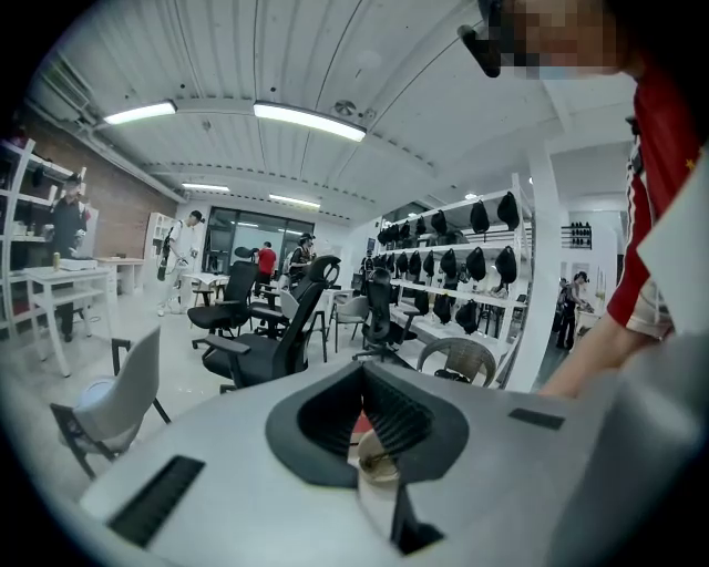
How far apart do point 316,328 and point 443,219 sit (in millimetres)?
1688

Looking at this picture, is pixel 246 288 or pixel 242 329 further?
pixel 242 329

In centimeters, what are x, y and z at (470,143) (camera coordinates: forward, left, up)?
(150.4, -142.0, 174.0)

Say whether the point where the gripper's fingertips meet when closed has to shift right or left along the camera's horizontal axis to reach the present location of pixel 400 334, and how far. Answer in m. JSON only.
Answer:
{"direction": "right", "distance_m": 0.473}

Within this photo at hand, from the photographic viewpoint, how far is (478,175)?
1.70 metres

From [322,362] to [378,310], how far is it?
34.22 inches

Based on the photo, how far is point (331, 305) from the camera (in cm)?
224.5

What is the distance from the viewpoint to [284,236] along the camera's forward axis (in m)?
4.60

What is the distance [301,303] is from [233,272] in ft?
5.19

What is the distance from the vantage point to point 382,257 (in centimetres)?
242.9

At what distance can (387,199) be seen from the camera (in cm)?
356.5

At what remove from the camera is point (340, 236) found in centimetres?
485.7

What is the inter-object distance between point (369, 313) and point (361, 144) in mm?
2104

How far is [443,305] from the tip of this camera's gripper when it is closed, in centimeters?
147.7

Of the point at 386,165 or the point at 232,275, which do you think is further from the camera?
the point at 386,165

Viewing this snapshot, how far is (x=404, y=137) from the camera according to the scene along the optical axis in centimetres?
173.2

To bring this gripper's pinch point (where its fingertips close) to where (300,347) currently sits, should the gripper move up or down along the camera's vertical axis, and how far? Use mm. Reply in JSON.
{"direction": "down", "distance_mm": 333}

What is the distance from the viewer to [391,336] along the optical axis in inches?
70.27

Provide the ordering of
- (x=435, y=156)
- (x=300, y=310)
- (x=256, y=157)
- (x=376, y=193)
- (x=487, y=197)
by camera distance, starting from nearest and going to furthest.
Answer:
(x=300, y=310) < (x=487, y=197) < (x=435, y=156) < (x=256, y=157) < (x=376, y=193)

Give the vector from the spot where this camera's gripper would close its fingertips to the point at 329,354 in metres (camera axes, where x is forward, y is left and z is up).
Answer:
(1.859, 0.355, -0.869)

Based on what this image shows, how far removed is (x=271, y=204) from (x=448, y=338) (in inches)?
207.20

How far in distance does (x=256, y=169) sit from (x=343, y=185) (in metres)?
1.88

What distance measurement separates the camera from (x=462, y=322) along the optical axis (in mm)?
1164

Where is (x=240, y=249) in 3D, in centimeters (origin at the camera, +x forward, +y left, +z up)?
(167.0, 133.1, 36.1)

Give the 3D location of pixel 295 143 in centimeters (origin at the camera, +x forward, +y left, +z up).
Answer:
(203.0, 94.5, 210.0)

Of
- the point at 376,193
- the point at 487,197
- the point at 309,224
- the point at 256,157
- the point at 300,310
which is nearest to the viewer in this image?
the point at 300,310

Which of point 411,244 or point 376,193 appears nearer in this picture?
point 411,244
